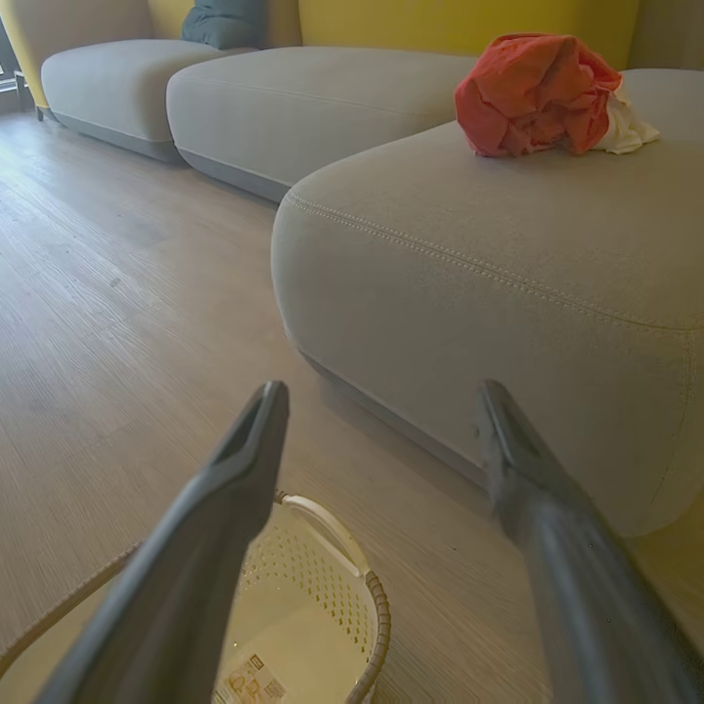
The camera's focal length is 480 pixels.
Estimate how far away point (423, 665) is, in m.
0.48
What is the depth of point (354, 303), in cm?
55.7
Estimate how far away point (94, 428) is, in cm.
75.5
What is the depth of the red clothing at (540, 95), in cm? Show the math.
Physical size: about 16.2 cm
Edge pixels: (455, 95), (608, 95)
Apparent size = 608 - 455 = 153 px
Distance from the camera = focal length * physical size / apparent size = 480 * 16.2 / 153 = 50.8 cm
